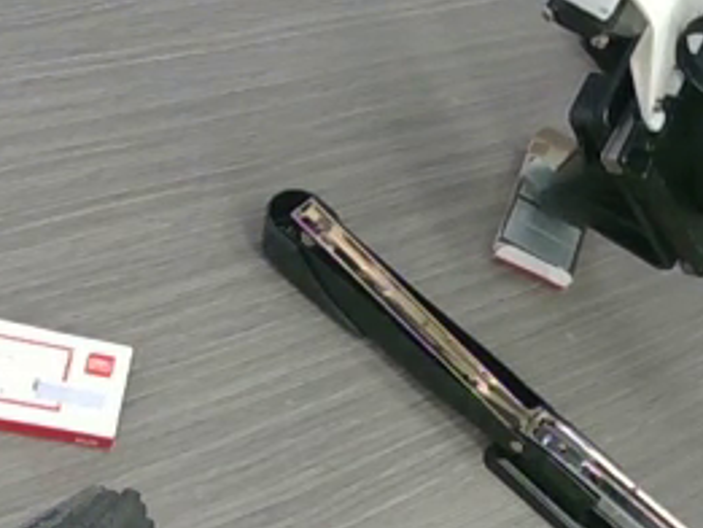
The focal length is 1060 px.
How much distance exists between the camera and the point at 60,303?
431mm

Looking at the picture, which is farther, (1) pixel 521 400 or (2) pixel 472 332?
(2) pixel 472 332

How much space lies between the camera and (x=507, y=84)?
0.55 m

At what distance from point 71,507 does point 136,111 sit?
1.204ft

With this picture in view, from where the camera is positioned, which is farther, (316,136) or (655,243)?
(316,136)

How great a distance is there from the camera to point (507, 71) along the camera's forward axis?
0.56 metres

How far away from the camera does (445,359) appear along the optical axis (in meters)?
0.44

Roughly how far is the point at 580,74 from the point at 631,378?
0.18m

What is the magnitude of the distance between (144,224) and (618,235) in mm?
205

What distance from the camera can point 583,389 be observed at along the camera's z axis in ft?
1.56

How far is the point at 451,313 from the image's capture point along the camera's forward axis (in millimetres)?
477

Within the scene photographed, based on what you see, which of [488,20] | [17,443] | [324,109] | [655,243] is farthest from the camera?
[488,20]

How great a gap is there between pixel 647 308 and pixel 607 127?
0.15m

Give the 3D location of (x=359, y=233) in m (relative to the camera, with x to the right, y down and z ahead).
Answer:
(0.005, -0.013, 0.484)

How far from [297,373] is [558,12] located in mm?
181

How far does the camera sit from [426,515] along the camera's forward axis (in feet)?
1.40

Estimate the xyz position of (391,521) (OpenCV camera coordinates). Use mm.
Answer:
(16, 104, 422)

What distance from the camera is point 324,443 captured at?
1.414 feet

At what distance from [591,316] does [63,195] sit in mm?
241

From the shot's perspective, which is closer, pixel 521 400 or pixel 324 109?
pixel 521 400

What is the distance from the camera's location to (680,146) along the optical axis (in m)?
0.39

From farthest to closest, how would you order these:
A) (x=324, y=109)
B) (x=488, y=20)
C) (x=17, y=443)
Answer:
(x=488, y=20), (x=324, y=109), (x=17, y=443)

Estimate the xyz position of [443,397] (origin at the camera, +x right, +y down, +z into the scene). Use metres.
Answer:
(0.039, 0.057, 0.446)
